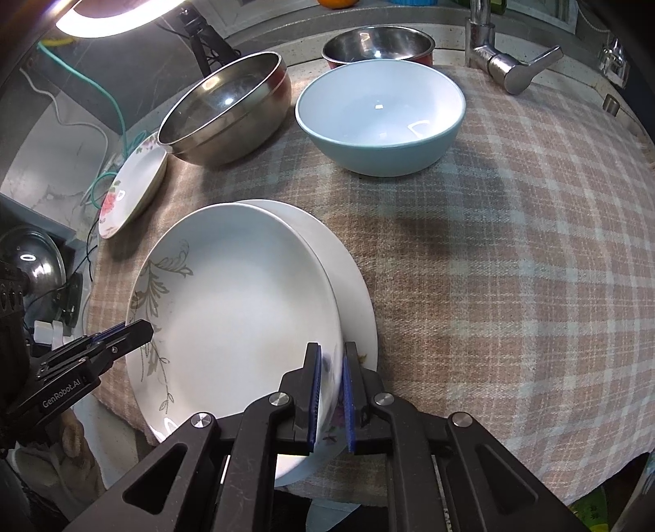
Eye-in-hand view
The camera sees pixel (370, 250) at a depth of 6.5 inches.
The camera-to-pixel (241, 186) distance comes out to 8.3 inches.
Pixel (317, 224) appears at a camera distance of 5.8 inches.
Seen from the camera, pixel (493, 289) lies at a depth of 5.3 inches.
